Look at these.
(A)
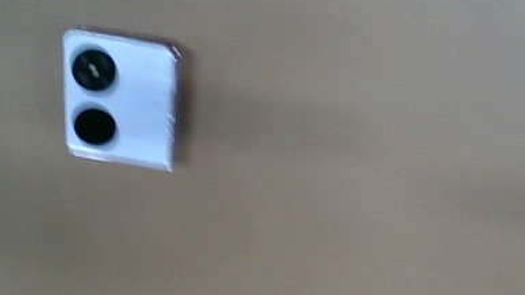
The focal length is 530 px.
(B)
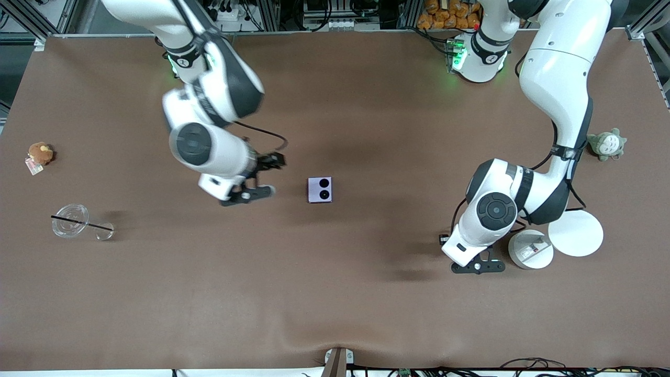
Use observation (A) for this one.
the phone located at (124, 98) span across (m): 0.071
